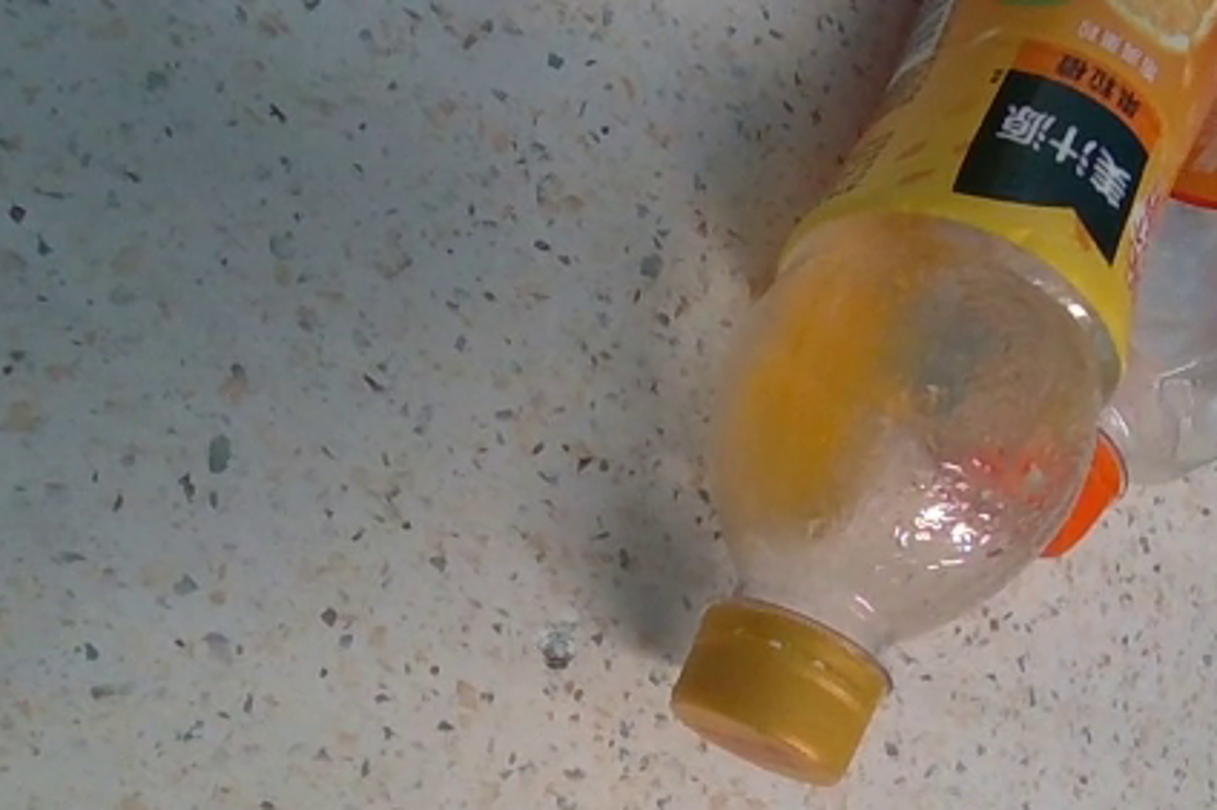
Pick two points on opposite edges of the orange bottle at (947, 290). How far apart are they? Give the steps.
Real size ≈ 5.7 cm
Edges: (792, 233), (1123, 356)
Size in pixels = √((1123 - 792)² + (356 - 233)²) = 353 px
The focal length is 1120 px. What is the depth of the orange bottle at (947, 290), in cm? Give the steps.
Depth = focal length · real size / size in pixels = 1120 · 5.7 / 353 = 18.1 cm
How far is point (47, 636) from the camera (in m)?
0.15
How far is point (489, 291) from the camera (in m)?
0.19
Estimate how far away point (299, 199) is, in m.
0.17
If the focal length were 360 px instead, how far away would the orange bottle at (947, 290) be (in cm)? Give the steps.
Depth = focal length · real size / size in pixels = 360 · 5.7 / 353 = 5.8 cm
